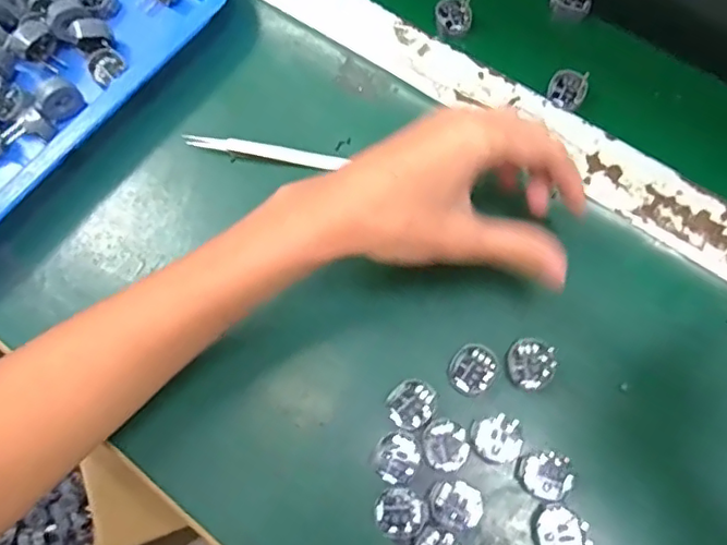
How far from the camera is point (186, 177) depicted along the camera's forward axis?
42.7 centimetres

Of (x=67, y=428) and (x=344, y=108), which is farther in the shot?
(x=344, y=108)

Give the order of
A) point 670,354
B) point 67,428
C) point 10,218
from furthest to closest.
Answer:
point 10,218 → point 670,354 → point 67,428

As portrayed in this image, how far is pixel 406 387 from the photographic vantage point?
1.165 feet

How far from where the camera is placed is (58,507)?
2.838ft

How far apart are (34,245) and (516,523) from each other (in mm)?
346

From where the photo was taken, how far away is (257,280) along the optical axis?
0.994 feet

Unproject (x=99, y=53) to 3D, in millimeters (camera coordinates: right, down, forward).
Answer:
(-188, -157, 449)

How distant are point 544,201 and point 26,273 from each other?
1.079ft

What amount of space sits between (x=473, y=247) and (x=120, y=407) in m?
0.195

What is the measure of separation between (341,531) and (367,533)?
0.047 feet

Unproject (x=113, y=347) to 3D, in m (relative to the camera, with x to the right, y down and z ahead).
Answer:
(-0.119, 0.035, 0.306)

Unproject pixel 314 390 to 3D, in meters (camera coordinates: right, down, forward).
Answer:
(-0.028, 0.069, 0.369)

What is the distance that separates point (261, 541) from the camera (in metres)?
0.346

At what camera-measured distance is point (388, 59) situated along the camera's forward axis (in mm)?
442

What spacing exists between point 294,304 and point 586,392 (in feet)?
0.582

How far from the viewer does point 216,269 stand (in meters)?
0.308

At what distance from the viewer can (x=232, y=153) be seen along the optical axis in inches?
16.79

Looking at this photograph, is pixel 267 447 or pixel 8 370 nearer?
pixel 8 370

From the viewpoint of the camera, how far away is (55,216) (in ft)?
1.406

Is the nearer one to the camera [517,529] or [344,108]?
[517,529]

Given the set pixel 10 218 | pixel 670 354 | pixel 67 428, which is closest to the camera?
pixel 67 428

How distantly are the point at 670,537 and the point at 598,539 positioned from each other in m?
0.036
